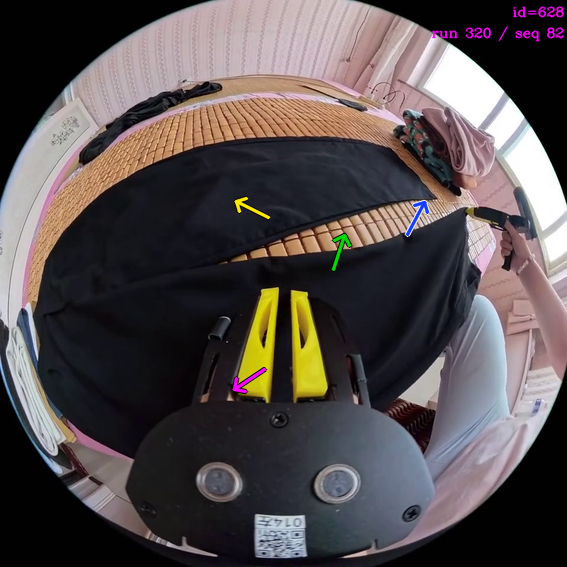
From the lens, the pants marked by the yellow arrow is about 8.7 inches away.
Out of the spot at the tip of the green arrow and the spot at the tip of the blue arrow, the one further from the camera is the spot at the tip of the blue arrow.
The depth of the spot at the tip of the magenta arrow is 2.4 inches.
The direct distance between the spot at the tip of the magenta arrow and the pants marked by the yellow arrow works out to 9.4 inches.
